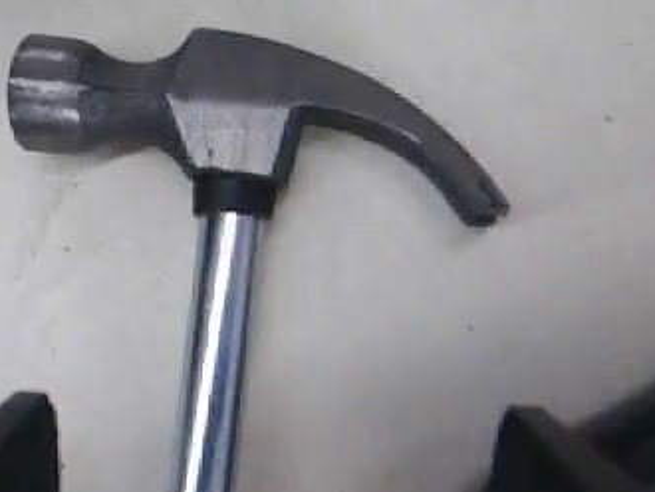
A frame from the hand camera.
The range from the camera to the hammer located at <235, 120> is 0.190 m.
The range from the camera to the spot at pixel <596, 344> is 0.201 m.
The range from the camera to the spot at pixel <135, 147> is 0.204 m.
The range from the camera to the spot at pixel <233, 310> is 0.193 m.
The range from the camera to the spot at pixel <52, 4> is 0.209 m.
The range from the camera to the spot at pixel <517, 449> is 0.111 m.
